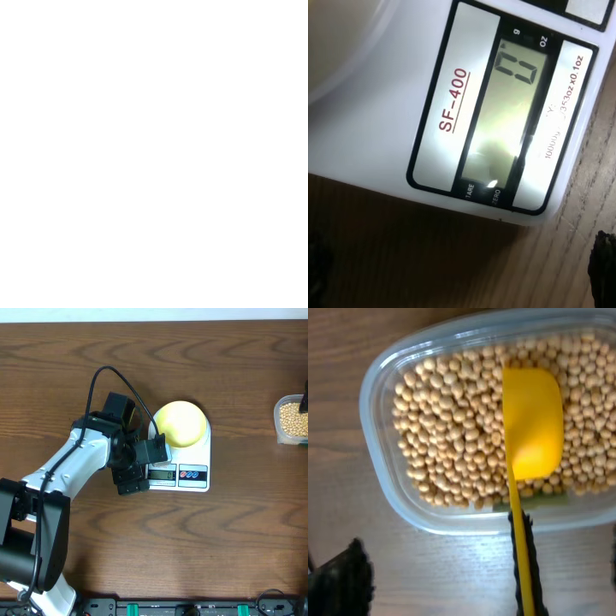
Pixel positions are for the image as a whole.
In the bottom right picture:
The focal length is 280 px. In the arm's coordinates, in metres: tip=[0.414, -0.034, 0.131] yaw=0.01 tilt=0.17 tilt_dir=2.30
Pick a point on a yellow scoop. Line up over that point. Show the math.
Yellow scoop: at (534, 426)
Spot straight below the gripper: (498, 474)
Offset right in the image ≈ 0.019 m
Offset up in the image ≈ 0.035 m
Image right, in the arm's axes = (cos(yaw), sin(yaw)) = (cos(0.01), sin(0.01)) = (1.000, 0.010)
Image up, in the arm's axes = (-sin(yaw), cos(yaw)) = (-0.010, 1.000)
Move = offset right · image right + offset up · image up = 0.019 · (1.000, 0.010) + 0.035 · (-0.010, 1.000) = (0.019, 0.035) m
Target = tip + move = (0.414, -0.034) + (0.019, 0.035) = (0.433, 0.001) m
Distance to move = √(0.019² + 0.035²) = 0.040 m
Lined up already (within 0.02 m)? 0.040 ≥ 0.02, so no
